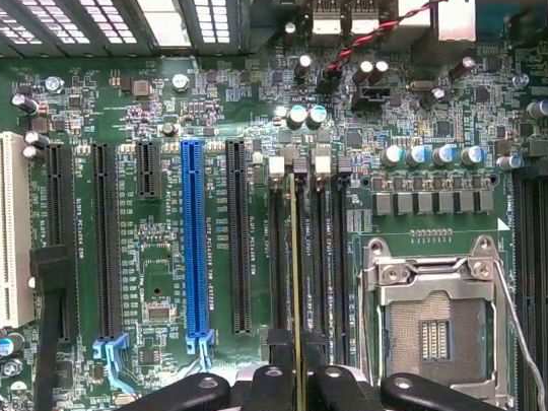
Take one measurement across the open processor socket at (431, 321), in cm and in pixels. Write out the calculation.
True size ≈ 7.4 cm
Edge pixels: (365, 323), (507, 320)
Size in pixels = √((507 − 365)² + (323 − 320)²) = 142 px
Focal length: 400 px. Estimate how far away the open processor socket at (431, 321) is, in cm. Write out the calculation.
Depth = focal length × true size / size in pixels = 400 × 7.4 / 142 = 20.8 cm
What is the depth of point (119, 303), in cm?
18.8
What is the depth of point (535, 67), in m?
0.205
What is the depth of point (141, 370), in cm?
19.1
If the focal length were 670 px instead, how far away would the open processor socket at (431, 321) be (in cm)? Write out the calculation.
Depth = focal length × true size / size in pixels = 670 × 7.4 / 142 = 34.9 cm
